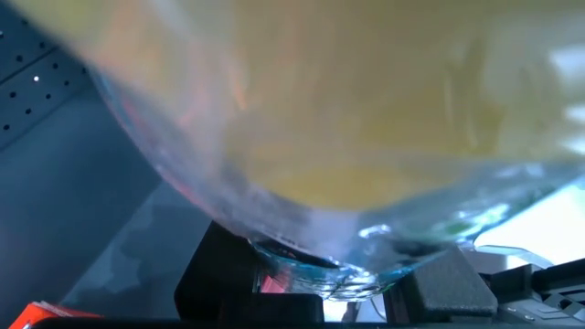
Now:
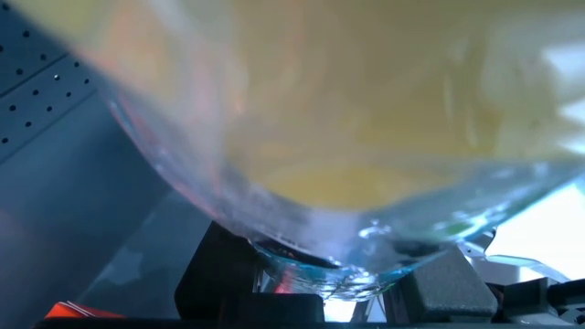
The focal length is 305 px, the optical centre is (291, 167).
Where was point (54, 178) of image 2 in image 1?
[34, 180]
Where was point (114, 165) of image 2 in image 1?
[96, 166]
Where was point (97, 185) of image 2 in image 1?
[78, 186]
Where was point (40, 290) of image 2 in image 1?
[20, 292]
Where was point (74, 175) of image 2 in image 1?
[55, 176]
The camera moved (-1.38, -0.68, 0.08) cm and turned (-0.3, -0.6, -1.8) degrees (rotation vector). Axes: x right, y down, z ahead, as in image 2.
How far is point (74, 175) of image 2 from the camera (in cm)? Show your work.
Same point in image 1: (55, 176)
Lens distortion: small
Without the rotation = (55, 176) rotated by (0.3, 0.6, 1.8) degrees = (60, 167)
Disparity in x = 60 - 74 = -14 px
Pixels from centre = 60 - 291 = -231 px
Depth = (focal length * move right - pixels from centre * move ahead) / disparity = (305 * (-1.38) - (-231) * 0.08) / (-14) = (-420.9 - (-18.48)) / (-14) = -402.42 / (-14) = 28.7 cm
